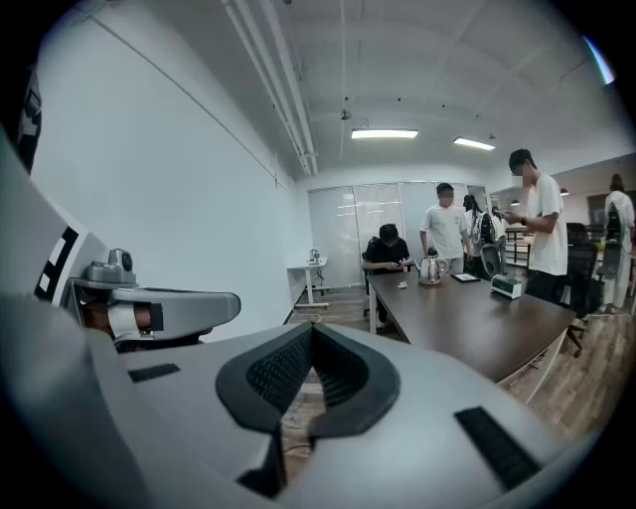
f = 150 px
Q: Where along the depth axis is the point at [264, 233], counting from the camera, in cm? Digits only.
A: 171.9
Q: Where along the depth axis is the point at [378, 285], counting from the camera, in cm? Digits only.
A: 103.6
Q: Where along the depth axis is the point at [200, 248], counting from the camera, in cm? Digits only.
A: 80.4
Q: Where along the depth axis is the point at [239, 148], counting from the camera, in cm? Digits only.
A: 125.0
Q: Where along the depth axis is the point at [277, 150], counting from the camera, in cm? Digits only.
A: 234.1
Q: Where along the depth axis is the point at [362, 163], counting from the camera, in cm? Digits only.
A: 331.1
